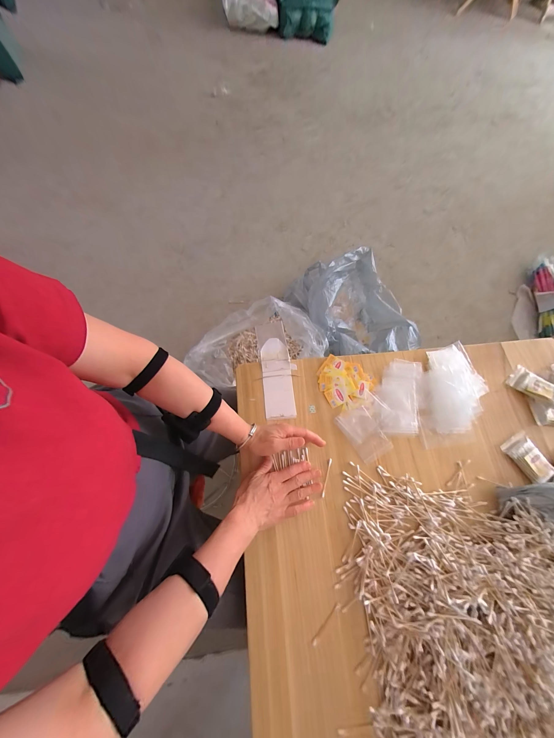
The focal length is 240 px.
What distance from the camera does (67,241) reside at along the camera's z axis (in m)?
1.39

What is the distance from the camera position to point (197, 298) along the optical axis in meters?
1.36

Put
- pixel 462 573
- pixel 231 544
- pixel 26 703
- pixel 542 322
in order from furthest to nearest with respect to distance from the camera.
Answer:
pixel 542 322 → pixel 462 573 → pixel 231 544 → pixel 26 703

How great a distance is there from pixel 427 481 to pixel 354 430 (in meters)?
0.16

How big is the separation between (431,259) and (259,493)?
147.8cm

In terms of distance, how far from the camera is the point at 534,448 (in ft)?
1.51

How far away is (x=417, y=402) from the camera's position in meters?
0.48

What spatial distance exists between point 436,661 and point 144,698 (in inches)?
15.20

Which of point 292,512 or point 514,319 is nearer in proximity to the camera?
point 292,512

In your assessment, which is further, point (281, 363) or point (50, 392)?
point (281, 363)

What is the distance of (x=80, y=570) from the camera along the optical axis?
0.616 ft

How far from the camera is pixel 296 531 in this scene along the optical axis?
1.419ft

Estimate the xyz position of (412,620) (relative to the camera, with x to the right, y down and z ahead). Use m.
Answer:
(0.205, 0.380, 0.358)

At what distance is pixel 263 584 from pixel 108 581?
244 millimetres

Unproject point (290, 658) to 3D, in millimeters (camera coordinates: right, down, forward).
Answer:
(20, 447, 365)

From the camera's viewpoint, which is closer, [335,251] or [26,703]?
[26,703]

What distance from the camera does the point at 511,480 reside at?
462 mm

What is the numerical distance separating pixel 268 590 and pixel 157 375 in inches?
16.01

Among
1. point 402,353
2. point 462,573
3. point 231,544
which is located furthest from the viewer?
point 402,353

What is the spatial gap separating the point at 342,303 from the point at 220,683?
4.260ft

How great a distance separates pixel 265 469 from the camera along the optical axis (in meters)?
0.43

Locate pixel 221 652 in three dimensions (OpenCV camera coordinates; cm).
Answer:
(-16.0, 81.5, 68.1)

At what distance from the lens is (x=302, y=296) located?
3.714 ft
